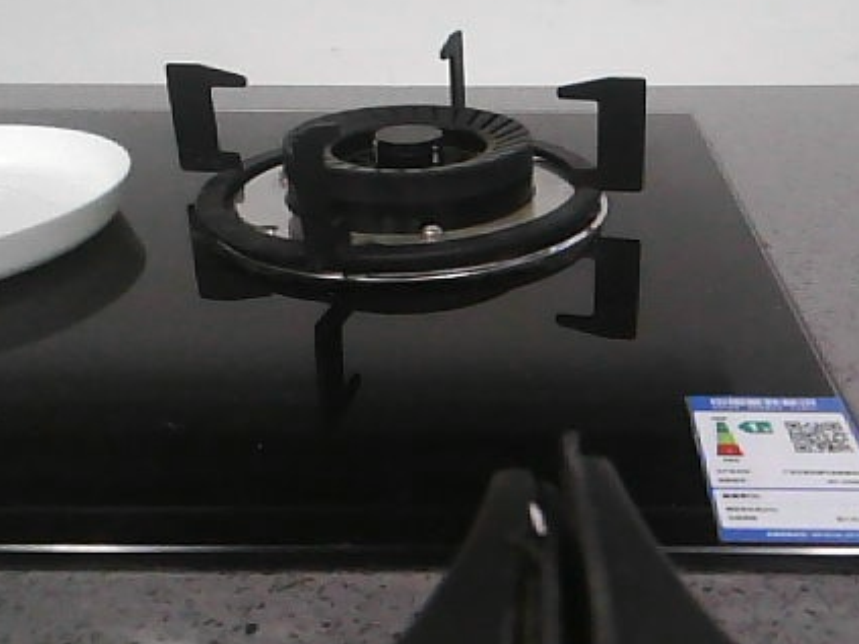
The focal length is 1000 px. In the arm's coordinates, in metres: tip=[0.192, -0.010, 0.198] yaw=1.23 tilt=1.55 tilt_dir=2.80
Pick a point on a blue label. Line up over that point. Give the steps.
Blue label: pixel (797, 468)
Spot straight below the gripper: below the picture
Gap right in the picture ≈ 0.064 m
Gap up in the picture ≈ 0.134 m
Picture right, in the arm's axes = (cos(yaw), sin(yaw)) = (cos(1.23), sin(1.23)) = (0.334, 0.942)
Picture up, in the arm's axes = (-sin(yaw), cos(yaw)) = (-0.942, 0.334)
Move = gap right × picture right + gap up × picture up = 0.064 × (0.334, 0.942) + 0.134 × (-0.942, 0.334) = (-0.105, 0.105) m
Goal = tip + move = (0.192, -0.010) + (-0.105, 0.105) = (0.087, 0.095) m
Distance to move = √((-0.105)² + 0.105²) = 0.148 m
Lined up already (within 0.02 m)? 0.148 ≥ 0.02, so no
